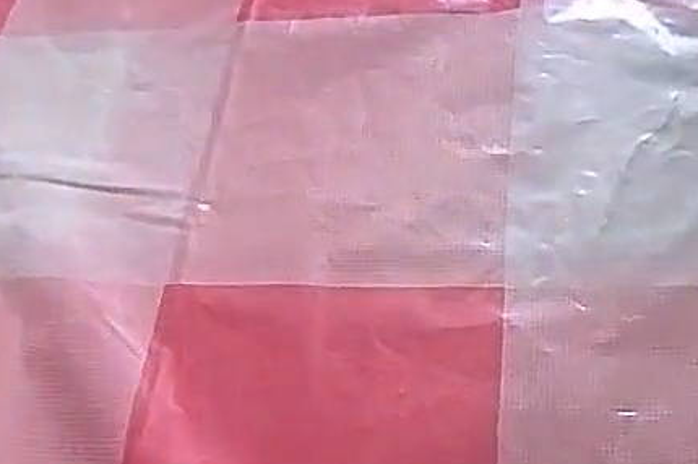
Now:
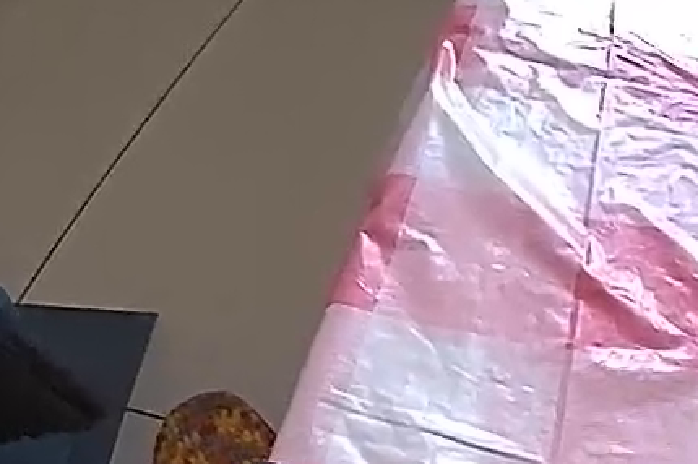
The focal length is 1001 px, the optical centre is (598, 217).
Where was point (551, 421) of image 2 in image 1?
[203, 130]
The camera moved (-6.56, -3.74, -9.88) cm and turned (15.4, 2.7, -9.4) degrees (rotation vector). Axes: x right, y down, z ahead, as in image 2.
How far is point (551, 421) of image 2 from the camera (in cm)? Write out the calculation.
In image 1: (203, 130)
Lens distortion: too large to triangulate
Depth: about 26.1 cm
